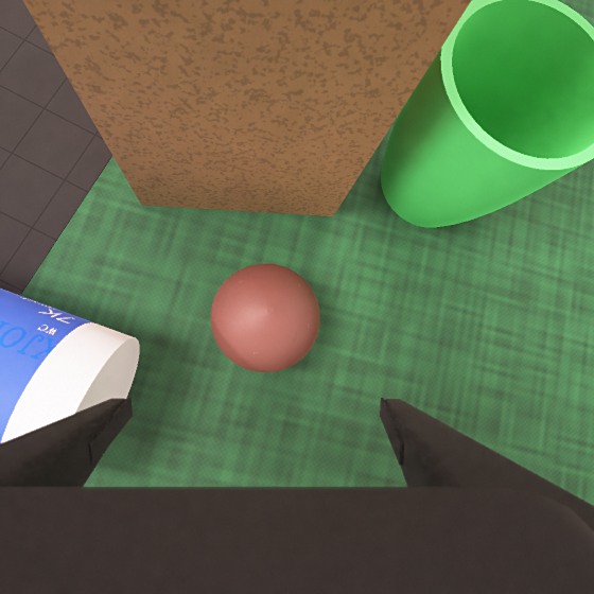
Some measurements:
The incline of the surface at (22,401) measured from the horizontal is 6°.
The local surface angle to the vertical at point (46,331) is 41°.
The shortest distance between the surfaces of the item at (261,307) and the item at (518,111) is 5.8 centimeters.
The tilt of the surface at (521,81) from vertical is 2°.
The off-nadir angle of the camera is 13°.
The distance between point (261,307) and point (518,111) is 13.7 centimeters.
